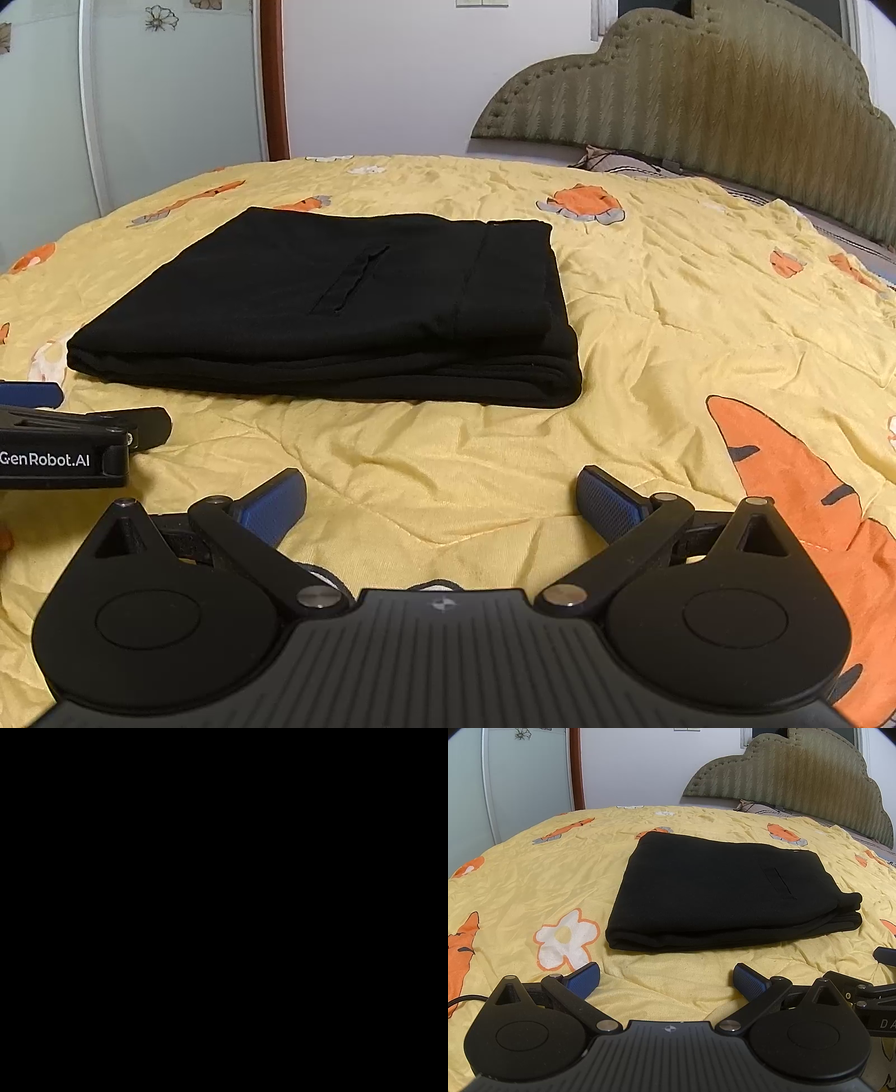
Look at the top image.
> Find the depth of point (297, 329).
Approximately 0.172 m.
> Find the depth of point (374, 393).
Approximately 0.176 m.
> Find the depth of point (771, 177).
Approximately 1.062 m.
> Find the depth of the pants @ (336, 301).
Approximately 0.194 m.
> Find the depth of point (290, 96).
Approximately 1.075 m.
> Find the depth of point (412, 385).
Approximately 0.176 m.
